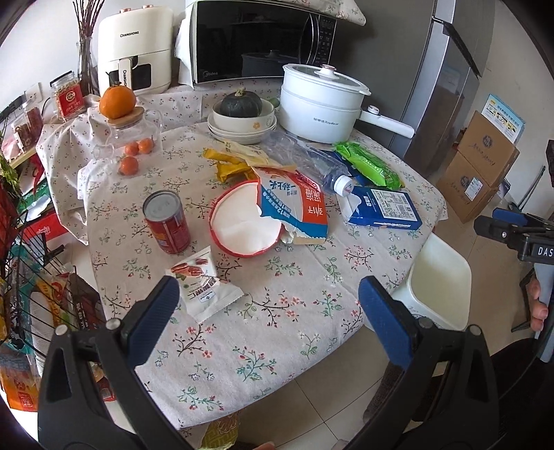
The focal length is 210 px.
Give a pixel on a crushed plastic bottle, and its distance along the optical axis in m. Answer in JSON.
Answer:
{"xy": [305, 163], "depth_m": 0.441}

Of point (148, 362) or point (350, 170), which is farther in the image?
point (350, 170)

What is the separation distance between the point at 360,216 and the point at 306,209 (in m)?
0.105

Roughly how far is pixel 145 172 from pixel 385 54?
0.838 metres

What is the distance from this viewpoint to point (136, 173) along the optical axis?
1.287ft

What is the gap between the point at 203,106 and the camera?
53.9 cm

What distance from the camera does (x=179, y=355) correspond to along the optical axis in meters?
0.200

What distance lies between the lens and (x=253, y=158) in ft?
1.056

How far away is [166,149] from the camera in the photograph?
45.9 centimetres

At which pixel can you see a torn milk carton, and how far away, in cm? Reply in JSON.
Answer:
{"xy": [294, 204], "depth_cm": 30.4}

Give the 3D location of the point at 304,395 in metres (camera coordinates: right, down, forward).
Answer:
(0.095, 0.459, 0.400)

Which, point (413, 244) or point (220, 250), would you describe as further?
point (413, 244)

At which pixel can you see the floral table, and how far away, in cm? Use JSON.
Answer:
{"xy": [277, 312], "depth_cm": 25.4}

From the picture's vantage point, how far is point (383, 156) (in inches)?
21.72

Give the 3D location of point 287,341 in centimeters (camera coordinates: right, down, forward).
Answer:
(2.5, 15.2, 22.9)

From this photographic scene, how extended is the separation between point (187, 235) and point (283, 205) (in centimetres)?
14.2

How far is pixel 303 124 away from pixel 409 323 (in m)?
0.510

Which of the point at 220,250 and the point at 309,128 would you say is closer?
the point at 220,250

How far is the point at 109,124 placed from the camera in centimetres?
30.4

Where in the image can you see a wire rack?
[31,277]

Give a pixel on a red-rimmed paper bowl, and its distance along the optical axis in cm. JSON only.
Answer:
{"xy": [244, 223], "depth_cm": 30.8}

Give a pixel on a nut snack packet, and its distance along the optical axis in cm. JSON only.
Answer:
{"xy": [201, 287], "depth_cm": 24.9}

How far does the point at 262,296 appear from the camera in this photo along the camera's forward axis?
0.266 metres
